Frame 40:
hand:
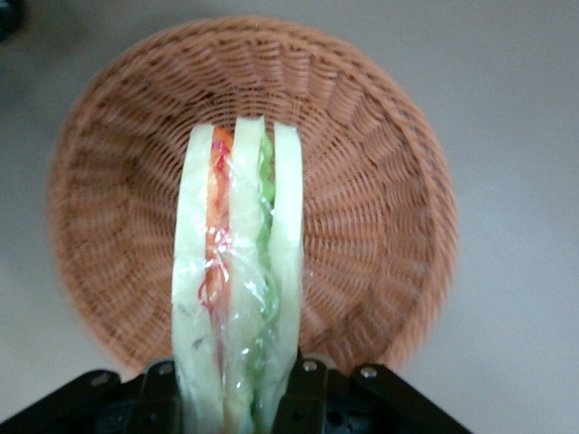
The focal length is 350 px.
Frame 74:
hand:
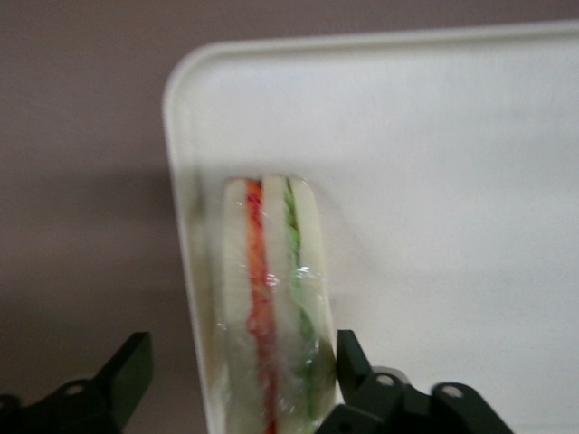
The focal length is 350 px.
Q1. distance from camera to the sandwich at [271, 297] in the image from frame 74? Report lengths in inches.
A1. 6.2 inches

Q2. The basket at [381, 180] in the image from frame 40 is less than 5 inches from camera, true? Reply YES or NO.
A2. NO

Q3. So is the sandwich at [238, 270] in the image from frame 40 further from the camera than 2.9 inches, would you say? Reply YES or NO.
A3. YES

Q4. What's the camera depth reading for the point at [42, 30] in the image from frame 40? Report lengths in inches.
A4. 11.1 inches

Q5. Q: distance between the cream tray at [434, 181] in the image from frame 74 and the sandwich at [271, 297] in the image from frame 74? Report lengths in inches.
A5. 4.6 inches

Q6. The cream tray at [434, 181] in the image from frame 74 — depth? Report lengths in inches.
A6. 8.0 inches

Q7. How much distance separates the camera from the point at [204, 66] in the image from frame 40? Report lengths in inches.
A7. 9.3 inches

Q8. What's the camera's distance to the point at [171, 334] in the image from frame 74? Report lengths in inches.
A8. 9.1 inches

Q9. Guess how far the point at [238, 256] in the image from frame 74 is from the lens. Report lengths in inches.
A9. 6.7 inches

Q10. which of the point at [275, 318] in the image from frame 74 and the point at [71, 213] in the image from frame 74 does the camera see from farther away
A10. The point at [71, 213] in the image from frame 74

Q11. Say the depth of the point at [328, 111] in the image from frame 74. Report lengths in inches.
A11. 7.6 inches

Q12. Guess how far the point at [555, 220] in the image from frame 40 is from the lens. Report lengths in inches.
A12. 10.9 inches

